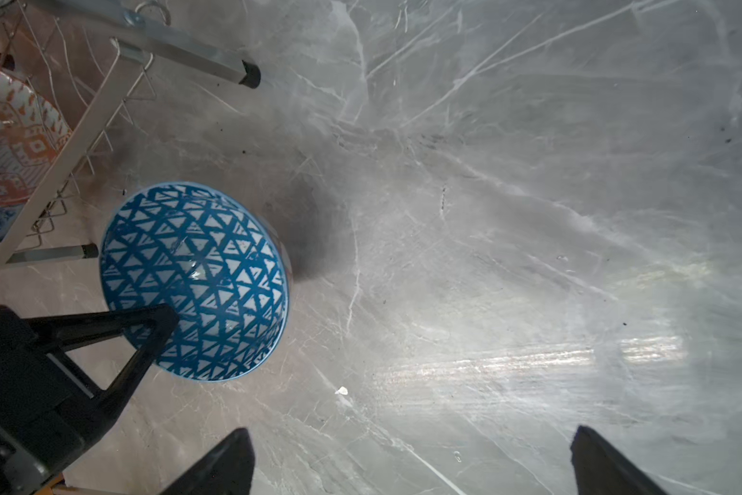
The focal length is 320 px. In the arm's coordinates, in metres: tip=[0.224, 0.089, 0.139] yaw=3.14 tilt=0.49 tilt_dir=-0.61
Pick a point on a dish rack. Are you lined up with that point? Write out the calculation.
Dish rack: at (140, 33)
Spot straight below the gripper: (487, 306)
Error right in the image ≈ -0.180 m
Error up in the image ≈ 0.150 m
Image right, in the arm's axes = (cos(yaw), sin(yaw)) = (cos(3.14), sin(3.14)) = (-1.000, 0.002)
Image up, in the arm's axes = (-sin(yaw), cos(yaw)) = (-0.002, -1.000)
Move = error right × image right + error up × image up = -0.180 × (-1.000, 0.002) + 0.150 × (-0.002, -1.000) = (0.180, -0.150) m
New position = tip + move = (0.224, 0.089) + (0.180, -0.150) = (0.404, -0.061) m
Distance to move = √(0.180² + (-0.150)²) = 0.234 m
Lined up (within 0.02 m)? 0.234 ≥ 0.02, so no
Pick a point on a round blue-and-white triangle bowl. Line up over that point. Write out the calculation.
Round blue-and-white triangle bowl: at (191, 254)
Spot straight below the gripper: (487, 306)
Error right in the image ≈ -0.195 m
Error up in the image ≈ 0.030 m
Image right, in the arm's axes = (cos(yaw), sin(yaw)) = (cos(3.14), sin(3.14)) = (-1.000, 0.002)
Image up, in the arm's axes = (-sin(yaw), cos(yaw)) = (-0.002, -1.000)
Move = error right × image right + error up × image up = -0.195 × (-1.000, 0.002) + 0.030 × (-0.002, -1.000) = (0.195, -0.030) m
New position = tip + move = (0.224, 0.089) + (0.195, -0.030) = (0.419, 0.059) m
Distance to move = √(0.195² + (-0.030)²) = 0.197 m
Already lined up (within 0.02 m)? 0.197 ≥ 0.02, so no
